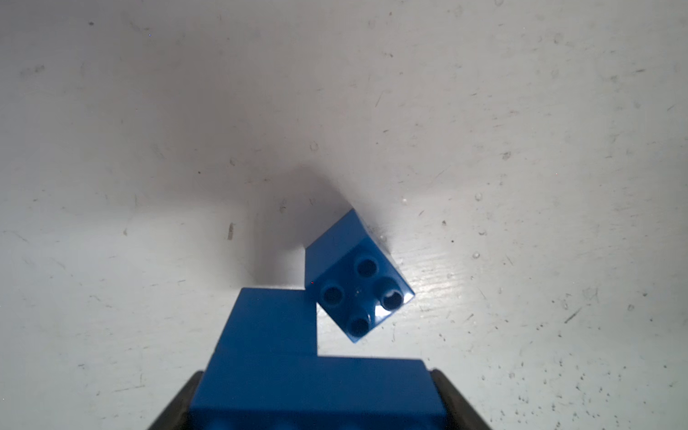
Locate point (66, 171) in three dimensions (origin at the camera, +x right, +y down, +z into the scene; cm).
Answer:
(-12.8, -1.9, 12.9)

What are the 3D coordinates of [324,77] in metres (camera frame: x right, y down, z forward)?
(-0.009, -0.056, 0.133)

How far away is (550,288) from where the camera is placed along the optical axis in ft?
0.567

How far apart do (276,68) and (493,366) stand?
18.7 cm

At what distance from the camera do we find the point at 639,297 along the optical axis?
0.592 feet

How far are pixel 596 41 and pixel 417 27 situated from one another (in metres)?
0.078

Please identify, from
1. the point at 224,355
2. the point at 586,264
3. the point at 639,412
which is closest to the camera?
the point at 224,355

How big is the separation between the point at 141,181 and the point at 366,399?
0.128m

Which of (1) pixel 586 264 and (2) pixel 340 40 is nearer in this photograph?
(2) pixel 340 40

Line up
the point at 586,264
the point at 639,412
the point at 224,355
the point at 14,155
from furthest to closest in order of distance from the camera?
the point at 639,412 → the point at 586,264 → the point at 14,155 → the point at 224,355

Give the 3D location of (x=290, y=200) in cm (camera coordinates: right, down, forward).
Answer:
(-2.6, -0.7, 14.5)

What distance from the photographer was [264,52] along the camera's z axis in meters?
0.127

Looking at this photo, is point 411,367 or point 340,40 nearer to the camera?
point 411,367

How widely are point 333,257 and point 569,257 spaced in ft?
0.424

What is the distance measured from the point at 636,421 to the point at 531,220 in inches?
5.85

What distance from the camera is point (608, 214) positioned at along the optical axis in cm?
16.5

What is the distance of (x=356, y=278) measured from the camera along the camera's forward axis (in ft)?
0.383

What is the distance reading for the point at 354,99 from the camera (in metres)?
0.136

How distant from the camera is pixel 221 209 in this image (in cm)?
14.2

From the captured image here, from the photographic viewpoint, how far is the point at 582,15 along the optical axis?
0.456 ft

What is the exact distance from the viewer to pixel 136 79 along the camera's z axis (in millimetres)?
124

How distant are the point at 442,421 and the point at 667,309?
18.4cm

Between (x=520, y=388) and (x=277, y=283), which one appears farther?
(x=520, y=388)
